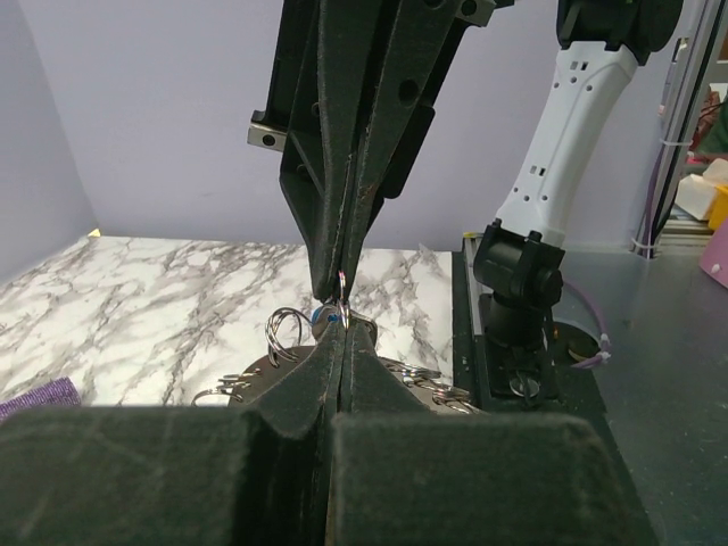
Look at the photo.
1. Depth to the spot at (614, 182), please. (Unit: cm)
71.7
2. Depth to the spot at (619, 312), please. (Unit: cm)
60.0
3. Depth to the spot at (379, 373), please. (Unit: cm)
10.0
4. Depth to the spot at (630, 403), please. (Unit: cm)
45.7
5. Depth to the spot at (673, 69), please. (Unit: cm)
62.3
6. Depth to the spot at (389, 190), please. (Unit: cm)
21.6
